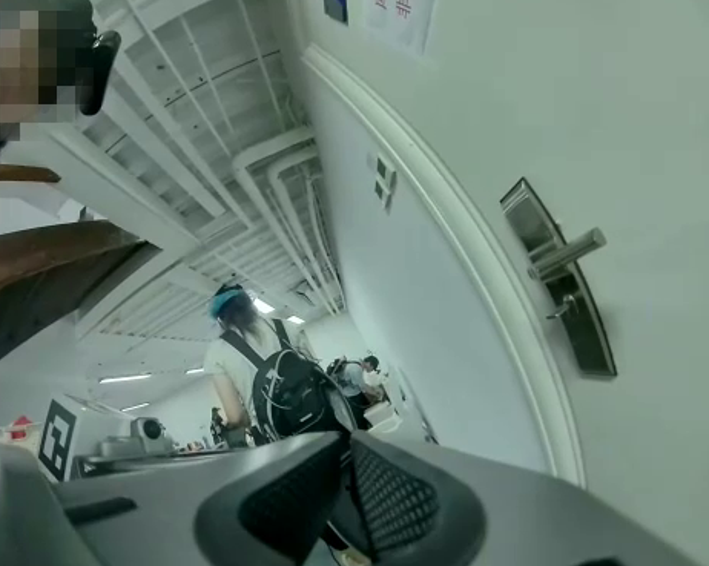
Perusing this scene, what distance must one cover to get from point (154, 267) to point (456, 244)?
2.16 meters

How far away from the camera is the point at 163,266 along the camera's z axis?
1633 millimetres

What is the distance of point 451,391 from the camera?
1021 mm

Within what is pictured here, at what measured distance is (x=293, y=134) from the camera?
1218mm

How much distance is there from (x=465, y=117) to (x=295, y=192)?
1.80 meters

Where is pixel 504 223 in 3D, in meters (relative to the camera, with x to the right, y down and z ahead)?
(0.258, -0.111, 0.368)

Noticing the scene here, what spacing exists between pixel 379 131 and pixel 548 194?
458 mm

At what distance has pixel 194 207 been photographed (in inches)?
62.13

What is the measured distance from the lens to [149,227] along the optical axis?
1.27 m

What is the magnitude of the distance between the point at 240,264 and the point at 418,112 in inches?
103.76

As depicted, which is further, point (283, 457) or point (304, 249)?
point (304, 249)

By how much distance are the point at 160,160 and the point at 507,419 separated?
1939 mm

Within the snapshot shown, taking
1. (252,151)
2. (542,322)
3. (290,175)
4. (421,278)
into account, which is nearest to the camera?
(542,322)

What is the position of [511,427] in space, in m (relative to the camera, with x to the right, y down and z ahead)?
(0.491, 0.423, 0.546)

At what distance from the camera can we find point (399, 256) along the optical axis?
95.4cm

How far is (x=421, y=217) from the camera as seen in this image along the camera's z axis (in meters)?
0.63

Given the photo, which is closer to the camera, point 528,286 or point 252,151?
point 528,286

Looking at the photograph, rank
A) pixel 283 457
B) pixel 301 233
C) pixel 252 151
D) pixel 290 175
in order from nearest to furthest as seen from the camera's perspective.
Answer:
pixel 283 457 → pixel 252 151 → pixel 290 175 → pixel 301 233

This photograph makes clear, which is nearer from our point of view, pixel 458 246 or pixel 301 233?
pixel 458 246

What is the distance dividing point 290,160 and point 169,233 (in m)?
1.02

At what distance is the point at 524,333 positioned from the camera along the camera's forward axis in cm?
40.2

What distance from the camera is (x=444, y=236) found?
0.56 m

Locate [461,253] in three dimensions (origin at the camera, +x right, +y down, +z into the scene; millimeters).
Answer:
(238, -70, 501)
